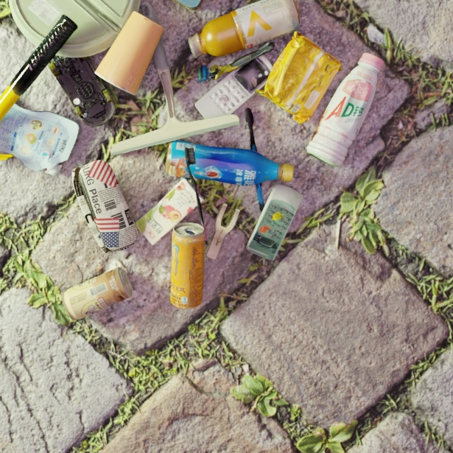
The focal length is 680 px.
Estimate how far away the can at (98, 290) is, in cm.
121.4
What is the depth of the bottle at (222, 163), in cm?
117.3
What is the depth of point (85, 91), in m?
1.15
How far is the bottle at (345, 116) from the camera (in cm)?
116.7
